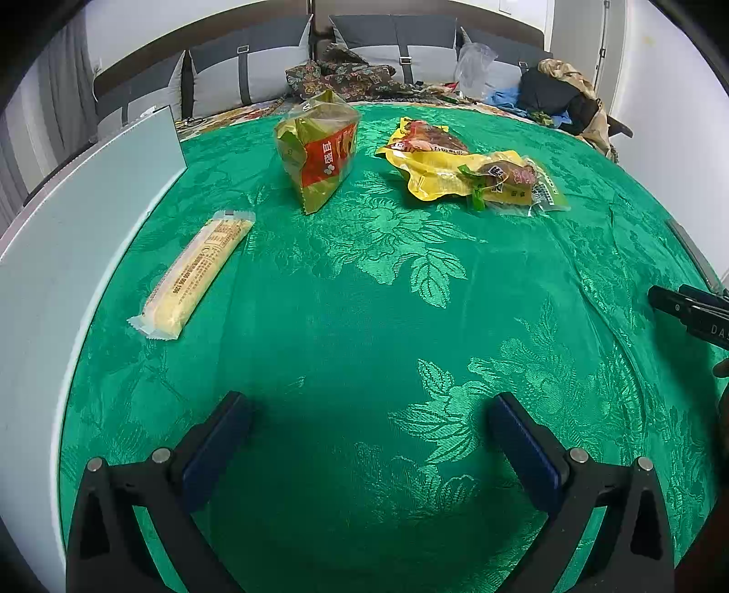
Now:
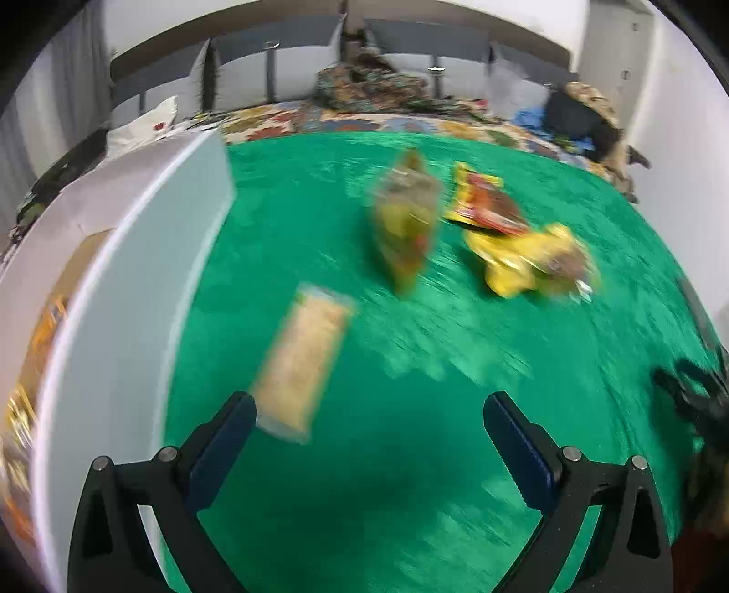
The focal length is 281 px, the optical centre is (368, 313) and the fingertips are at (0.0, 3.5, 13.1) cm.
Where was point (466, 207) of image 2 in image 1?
[398, 142]
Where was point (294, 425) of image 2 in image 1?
[165, 325]
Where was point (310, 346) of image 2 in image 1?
[196, 254]
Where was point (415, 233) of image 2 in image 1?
[310, 141]
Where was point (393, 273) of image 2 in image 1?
[298, 190]
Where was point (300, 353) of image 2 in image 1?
[186, 261]
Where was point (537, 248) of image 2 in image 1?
[476, 162]
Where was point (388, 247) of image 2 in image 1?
[288, 163]
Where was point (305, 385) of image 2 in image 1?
[183, 285]
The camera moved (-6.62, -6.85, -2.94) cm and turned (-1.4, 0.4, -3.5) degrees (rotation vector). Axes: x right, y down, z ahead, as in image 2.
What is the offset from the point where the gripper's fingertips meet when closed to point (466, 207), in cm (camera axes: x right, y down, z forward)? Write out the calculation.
Match in image 1: (398, 142)
Lens distortion: too large to triangulate
Estimated depth ≈ 28.3 cm
Right of the camera ≈ 10.9 cm
Down from the camera ≈ -11.8 cm
From the fingertips = (right, down, depth) - fingertips = (10.9, -11.8, 28.3) - (0.0, 3.5, 13.1) = (10.9, -15.3, 15.2) cm
Between the fingers? no
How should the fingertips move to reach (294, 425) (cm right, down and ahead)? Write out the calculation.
Match in image 1: (165, 325)
Lens distortion: too large to triangulate
Estimated depth ≈ 15.4 cm
Right of the camera ≈ -4.4 cm
Down from the camera ≈ 6.7 cm
From the fingertips = (right, down, depth) - fingertips = (-4.4, 6.7, 15.4) - (0.0, 3.5, 13.1) = (-4.4, 3.2, 2.3) cm
Between the fingers? no
